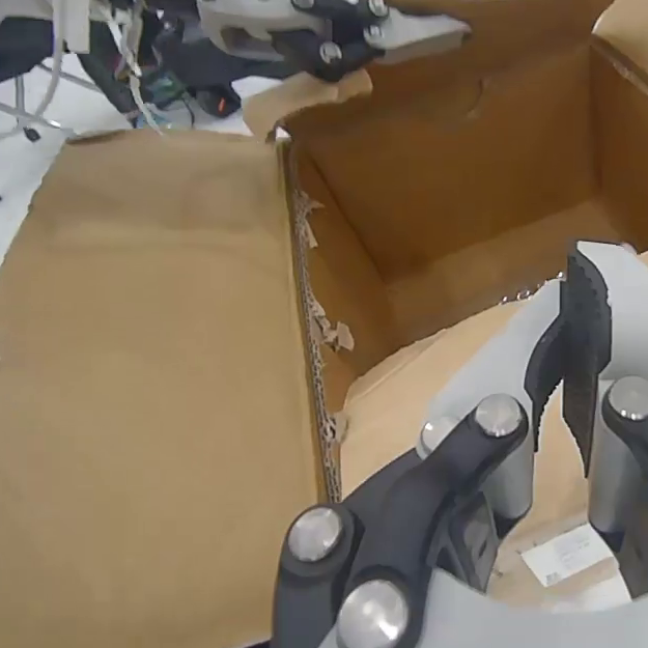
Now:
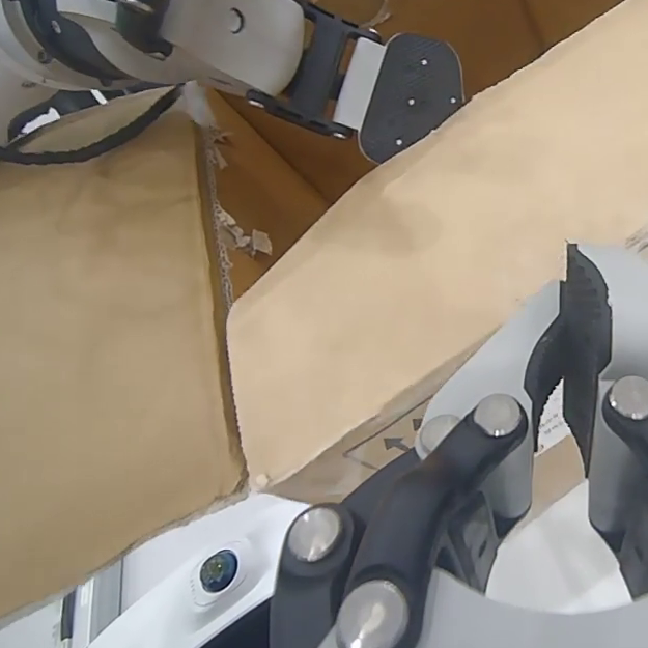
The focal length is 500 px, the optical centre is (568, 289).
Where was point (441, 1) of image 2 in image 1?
[524, 116]
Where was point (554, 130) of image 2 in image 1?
hidden
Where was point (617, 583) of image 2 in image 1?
out of view
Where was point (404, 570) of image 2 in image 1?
on the gripper
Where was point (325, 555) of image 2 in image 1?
on the gripper
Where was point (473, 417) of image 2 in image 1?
on the gripper
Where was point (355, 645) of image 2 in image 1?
on the gripper
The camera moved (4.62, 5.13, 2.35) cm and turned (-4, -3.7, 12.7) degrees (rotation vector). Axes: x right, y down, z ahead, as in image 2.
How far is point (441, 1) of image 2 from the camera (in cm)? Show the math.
In image 1: (524, 116)
Lens distortion: too large to triangulate
Depth ≈ 32.9 cm
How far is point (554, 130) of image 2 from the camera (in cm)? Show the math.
In image 1: hidden, so can't triangulate
Depth ≈ 17.2 cm
